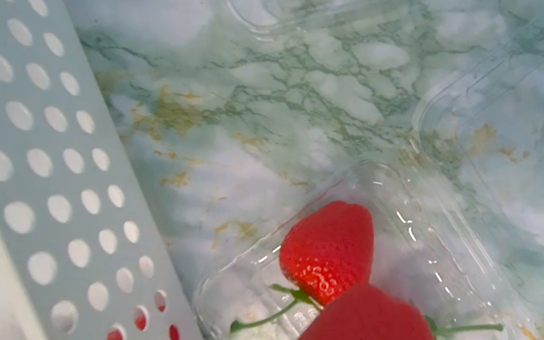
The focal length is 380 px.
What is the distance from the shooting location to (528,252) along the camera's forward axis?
16.1 centimetres

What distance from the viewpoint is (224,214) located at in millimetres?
185

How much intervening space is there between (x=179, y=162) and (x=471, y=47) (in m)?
0.142

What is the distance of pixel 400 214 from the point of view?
171 mm

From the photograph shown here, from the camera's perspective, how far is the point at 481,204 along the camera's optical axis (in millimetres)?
164

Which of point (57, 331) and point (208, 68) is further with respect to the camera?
point (208, 68)

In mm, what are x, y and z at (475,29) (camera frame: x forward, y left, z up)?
(161, -92, 59)

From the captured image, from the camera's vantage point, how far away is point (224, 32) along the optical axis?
0.181 m

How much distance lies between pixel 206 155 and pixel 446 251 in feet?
0.396

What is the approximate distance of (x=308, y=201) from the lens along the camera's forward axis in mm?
178

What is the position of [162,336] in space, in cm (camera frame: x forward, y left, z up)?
(16.0, 4.3, -6.3)

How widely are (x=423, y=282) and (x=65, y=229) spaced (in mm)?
146

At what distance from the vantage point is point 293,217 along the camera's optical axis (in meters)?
0.180

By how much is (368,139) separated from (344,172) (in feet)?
0.059

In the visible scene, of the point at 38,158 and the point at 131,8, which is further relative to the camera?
the point at 131,8

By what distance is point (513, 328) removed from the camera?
0.164 m

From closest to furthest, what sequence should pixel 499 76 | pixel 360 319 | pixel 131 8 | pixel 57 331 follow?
pixel 360 319, pixel 57 331, pixel 499 76, pixel 131 8

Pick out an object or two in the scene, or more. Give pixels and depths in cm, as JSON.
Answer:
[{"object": "containers", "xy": [443, 238], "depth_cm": 16.8}, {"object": "berry", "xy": [328, 250], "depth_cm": 14.1}]
